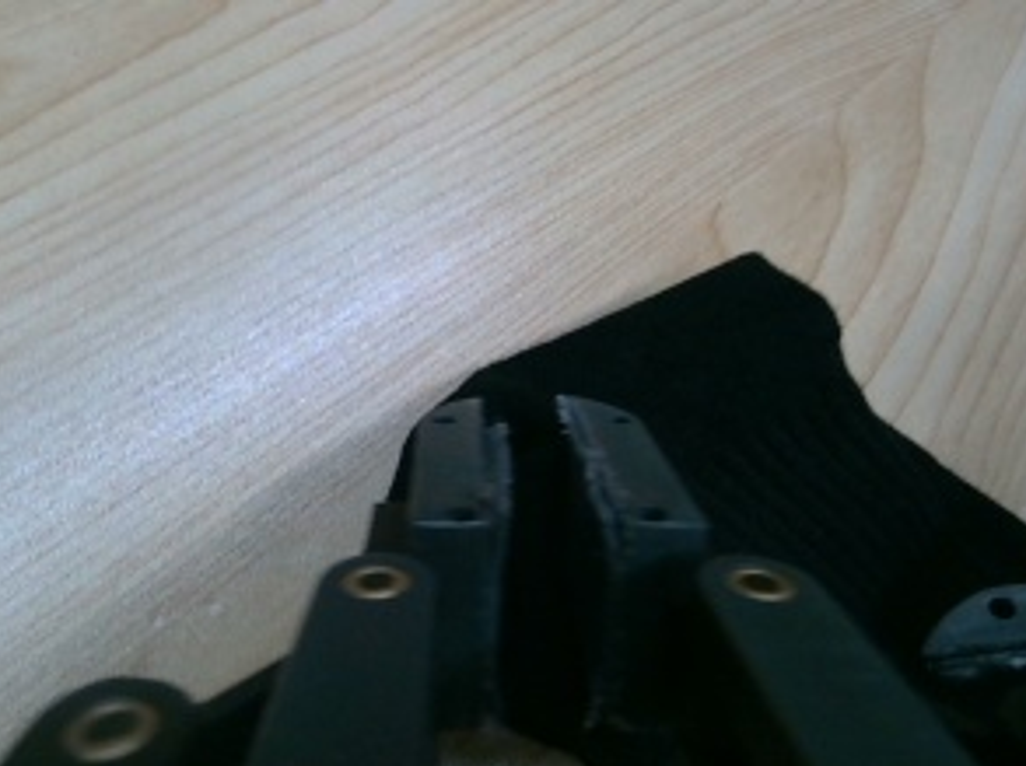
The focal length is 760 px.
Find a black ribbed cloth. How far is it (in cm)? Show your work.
Pixel: (828, 498)
Edge pixels: (611, 320), (916, 649)
Span in pixels = √((916 − 611)² + (649 − 320)²) = 449 px
Physical span ≈ 6.7 cm
Distance from the camera = focal length × physical span / span in pixels = 760 × 6.7 / 449 = 11.3 cm
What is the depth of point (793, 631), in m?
0.062
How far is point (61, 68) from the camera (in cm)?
12.9
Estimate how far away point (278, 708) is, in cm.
5.5
